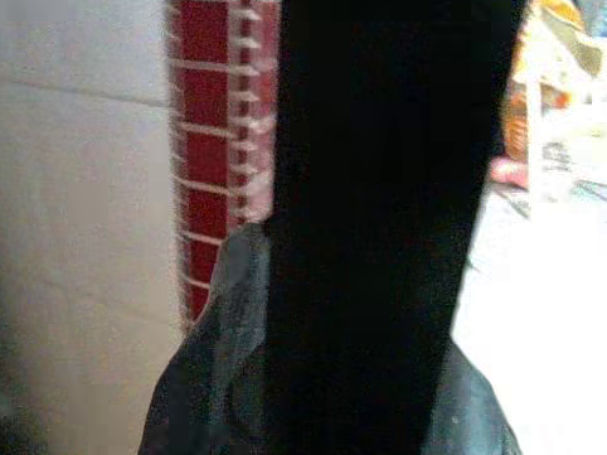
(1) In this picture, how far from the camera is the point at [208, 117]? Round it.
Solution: The point at [208, 117] sits about 42 cm away.
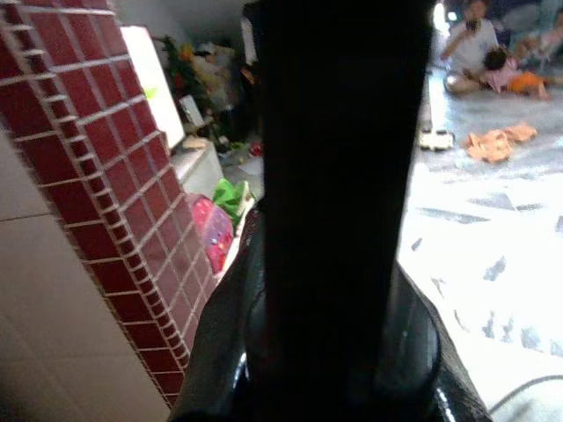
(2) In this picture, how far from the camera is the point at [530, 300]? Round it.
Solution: The point at [530, 300] sits about 102 cm away.
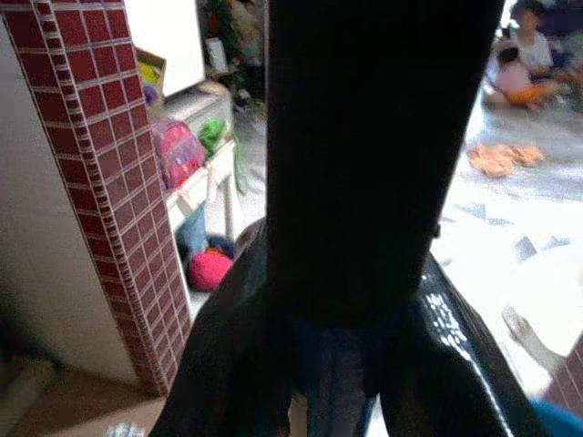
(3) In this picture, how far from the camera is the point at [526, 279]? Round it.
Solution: The point at [526, 279] sits about 107 cm away.
